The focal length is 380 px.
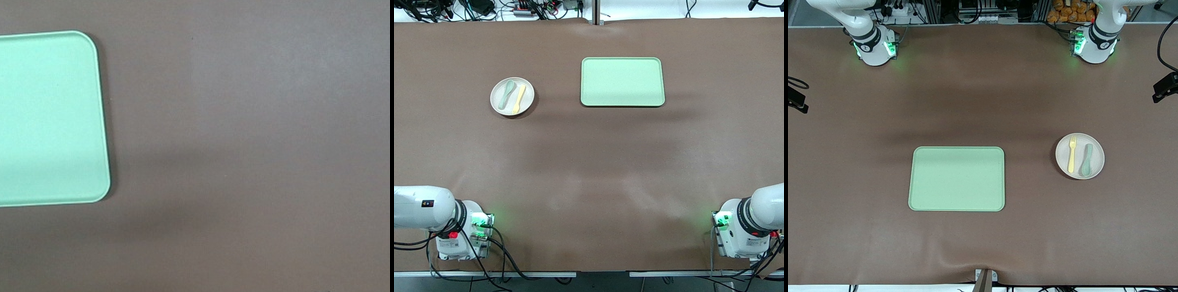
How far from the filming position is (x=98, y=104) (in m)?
0.61

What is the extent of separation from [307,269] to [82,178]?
0.39 m

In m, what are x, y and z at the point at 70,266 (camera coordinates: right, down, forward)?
(-0.208, 0.204, 0.649)

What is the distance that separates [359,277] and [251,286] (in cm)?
17.8

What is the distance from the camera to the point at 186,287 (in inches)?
24.79

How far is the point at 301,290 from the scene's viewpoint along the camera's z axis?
1.992ft

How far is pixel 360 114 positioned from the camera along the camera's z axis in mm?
565

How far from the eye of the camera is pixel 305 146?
0.58m

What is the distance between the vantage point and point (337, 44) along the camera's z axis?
0.56 m

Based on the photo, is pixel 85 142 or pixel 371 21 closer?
pixel 371 21

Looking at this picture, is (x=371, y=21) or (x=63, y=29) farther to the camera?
(x=63, y=29)

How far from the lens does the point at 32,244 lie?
0.65 m

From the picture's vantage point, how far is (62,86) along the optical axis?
611mm

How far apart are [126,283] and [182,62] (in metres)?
0.38

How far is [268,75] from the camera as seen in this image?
575 mm

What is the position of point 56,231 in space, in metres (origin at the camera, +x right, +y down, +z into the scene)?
(-0.228, 0.142, 0.644)

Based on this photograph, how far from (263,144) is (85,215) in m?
0.31

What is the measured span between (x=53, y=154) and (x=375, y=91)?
20.12 inches

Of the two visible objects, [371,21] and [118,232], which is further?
[118,232]

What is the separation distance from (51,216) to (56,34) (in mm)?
289

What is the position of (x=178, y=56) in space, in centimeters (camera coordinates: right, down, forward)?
(-2.4, -13.5, 58.8)
